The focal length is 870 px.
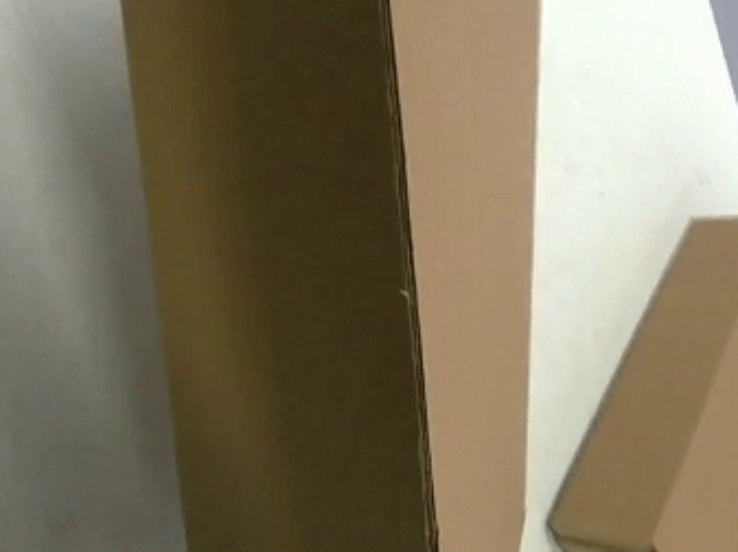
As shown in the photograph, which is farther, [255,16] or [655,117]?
[655,117]

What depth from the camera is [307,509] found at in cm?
17.9

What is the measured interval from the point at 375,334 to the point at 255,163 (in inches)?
1.58

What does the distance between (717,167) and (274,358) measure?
0.556m

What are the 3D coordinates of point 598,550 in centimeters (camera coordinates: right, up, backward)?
(12.6, -15.0, -46.2)

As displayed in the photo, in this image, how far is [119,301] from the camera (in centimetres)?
31.4

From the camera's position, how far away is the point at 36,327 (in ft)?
0.964

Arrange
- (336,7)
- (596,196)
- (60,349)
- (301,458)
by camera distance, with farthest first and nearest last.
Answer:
(596,196)
(60,349)
(301,458)
(336,7)

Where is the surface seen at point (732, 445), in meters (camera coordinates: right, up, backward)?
(0.219, -0.102, -0.503)

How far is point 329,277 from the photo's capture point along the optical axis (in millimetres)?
167

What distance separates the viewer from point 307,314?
171 mm

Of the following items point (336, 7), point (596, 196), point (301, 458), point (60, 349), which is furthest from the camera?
point (596, 196)

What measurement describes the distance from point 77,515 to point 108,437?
2.8cm

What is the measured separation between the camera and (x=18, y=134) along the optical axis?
0.953 feet

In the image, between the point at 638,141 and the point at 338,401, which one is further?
the point at 638,141

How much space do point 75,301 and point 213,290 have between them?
14.2 cm

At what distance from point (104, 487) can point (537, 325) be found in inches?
10.07

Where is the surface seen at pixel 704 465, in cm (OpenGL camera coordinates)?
(19.1, -10.8, -47.7)

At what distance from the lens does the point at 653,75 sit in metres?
0.577

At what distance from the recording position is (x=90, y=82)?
12.10 inches

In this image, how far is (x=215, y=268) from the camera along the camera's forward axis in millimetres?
177

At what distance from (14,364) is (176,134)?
15.0 cm
